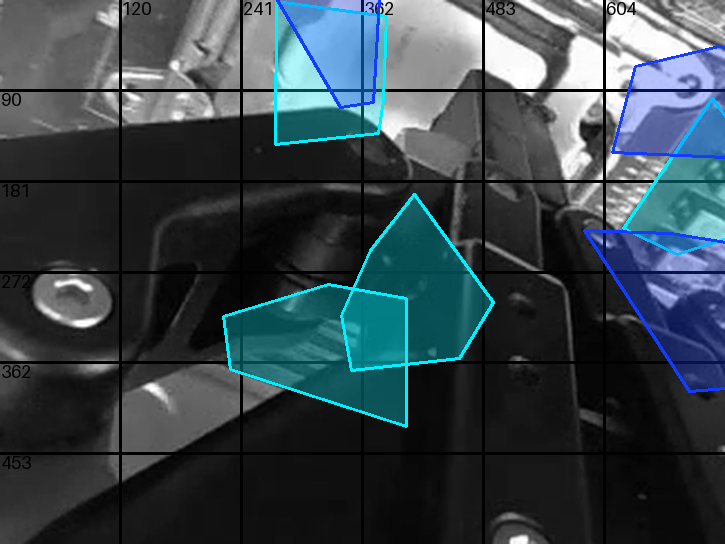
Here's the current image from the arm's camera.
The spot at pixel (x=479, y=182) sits 12 centimetres from the camera.
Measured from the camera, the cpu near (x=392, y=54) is 16 centimetres away.
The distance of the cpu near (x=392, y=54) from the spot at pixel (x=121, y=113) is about 6 centimetres.
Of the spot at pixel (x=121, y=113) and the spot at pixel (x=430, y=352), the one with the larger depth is the spot at pixel (x=121, y=113).
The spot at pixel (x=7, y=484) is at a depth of 7 centimetres.
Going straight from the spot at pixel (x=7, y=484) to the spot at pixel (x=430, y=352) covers 4 centimetres.
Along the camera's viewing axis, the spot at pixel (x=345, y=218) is 11 centimetres out.
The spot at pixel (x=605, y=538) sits 8 centimetres from the camera.
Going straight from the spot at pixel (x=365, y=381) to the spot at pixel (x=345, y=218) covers 3 centimetres.
